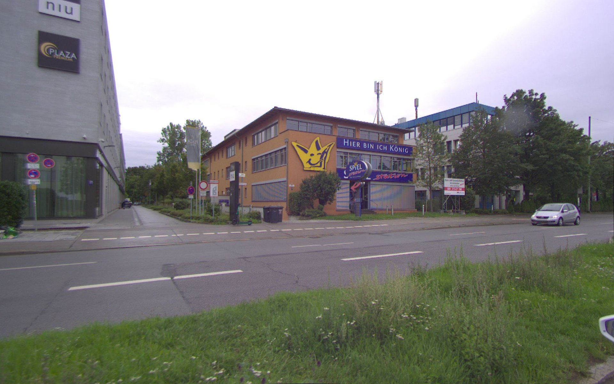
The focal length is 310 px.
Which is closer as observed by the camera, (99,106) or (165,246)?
(165,246)

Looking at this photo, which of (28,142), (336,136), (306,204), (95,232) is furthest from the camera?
(336,136)

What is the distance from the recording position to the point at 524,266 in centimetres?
473

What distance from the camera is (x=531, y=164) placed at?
35.6 meters

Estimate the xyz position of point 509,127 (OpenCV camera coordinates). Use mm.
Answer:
(23437, -7463, 36793)

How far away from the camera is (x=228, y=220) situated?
18716 millimetres

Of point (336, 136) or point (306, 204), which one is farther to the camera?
point (336, 136)

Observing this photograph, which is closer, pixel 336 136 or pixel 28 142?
pixel 28 142

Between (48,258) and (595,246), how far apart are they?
47.7ft

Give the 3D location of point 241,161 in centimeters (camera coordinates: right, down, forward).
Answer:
(-907, -423, 4190)

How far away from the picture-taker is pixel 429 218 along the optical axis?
24171 mm

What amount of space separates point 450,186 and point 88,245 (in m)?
28.5

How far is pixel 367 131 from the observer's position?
124ft

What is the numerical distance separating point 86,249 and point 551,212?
2755 cm

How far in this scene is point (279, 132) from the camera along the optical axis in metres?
31.4

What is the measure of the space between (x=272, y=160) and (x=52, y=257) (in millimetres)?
24747

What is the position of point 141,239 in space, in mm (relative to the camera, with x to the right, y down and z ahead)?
(-6764, 1757, 12652)

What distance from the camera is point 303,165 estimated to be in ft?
100

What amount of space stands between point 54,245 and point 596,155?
203 ft

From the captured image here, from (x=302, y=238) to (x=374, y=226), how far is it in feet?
23.4

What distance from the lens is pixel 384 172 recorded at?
35.7m

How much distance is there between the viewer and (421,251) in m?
9.64

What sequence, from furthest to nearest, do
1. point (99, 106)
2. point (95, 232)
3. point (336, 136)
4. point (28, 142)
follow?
point (336, 136)
point (99, 106)
point (28, 142)
point (95, 232)
